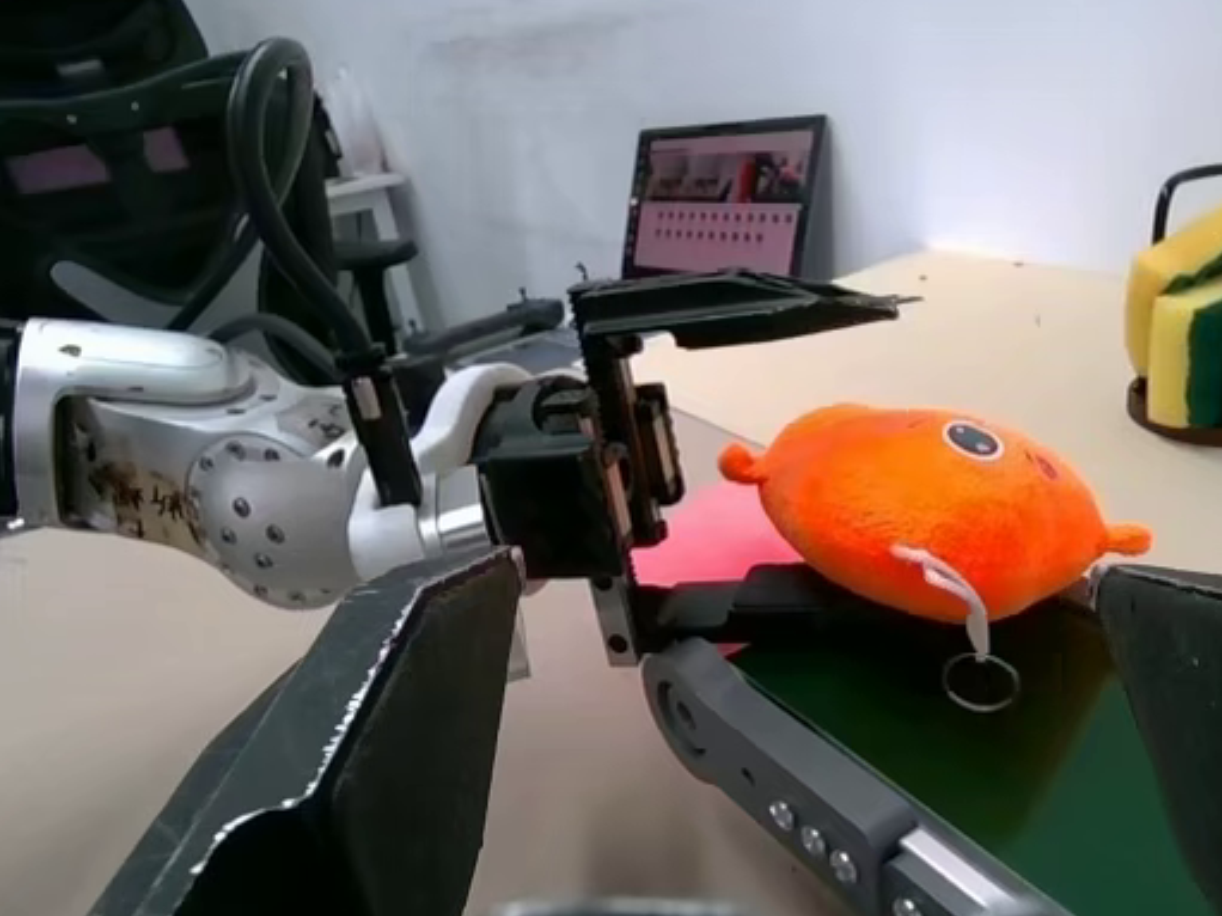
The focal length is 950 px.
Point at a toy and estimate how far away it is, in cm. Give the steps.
Location: (938, 508)
Edge pixels: (851, 592), (1000, 427)
Apparent size = √((1000 - 851)² + (592 - 427)²) = 222 px
Real size ≈ 6.0 cm
Distance from the camera = focal length · real size / apparent size = 950 · 6.0 / 222 = 25.7 cm
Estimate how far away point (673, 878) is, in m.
0.284
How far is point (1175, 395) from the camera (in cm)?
47.5
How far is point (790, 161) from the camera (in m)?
0.918
